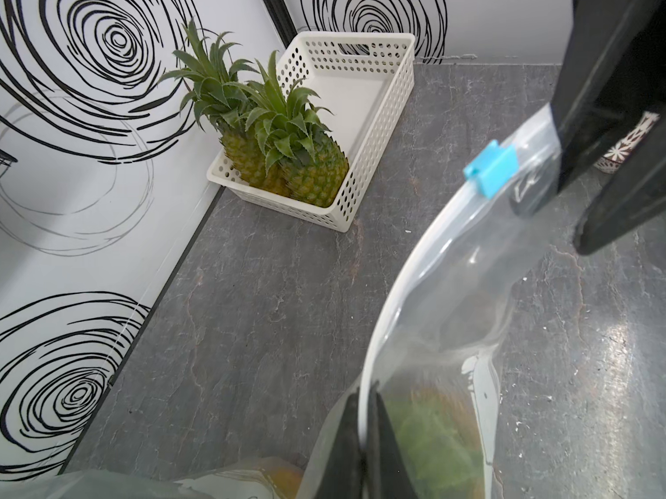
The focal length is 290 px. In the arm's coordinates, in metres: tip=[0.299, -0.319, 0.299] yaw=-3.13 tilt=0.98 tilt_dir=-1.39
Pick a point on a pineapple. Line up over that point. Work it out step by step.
Pineapple: at (221, 102)
Going straight down, the gripper lands at: (426, 407)
Error right in the image ~ -0.206 m
Error up in the image ~ 0.317 m
Image right, in the arm's axes = (cos(yaw), sin(yaw)) = (cos(-3.13), sin(-3.13)) = (-1.000, -0.012)
Image up, in the arm's axes = (-sin(yaw), cos(yaw)) = (0.012, -1.000)
Move = error right * image right + error up * image up = -0.206 * (-1.000, -0.012) + 0.317 * (0.012, -1.000) = (0.210, -0.315) m
New position = tip + move = (0.299, -0.319) + (0.210, -0.315) = (0.509, -0.634) m
Length of the move = sqrt(0.210**2 + (-0.315)**2) = 0.379 m
Lined up to begin with (within 0.02 m)? 0.379 >= 0.02, so no
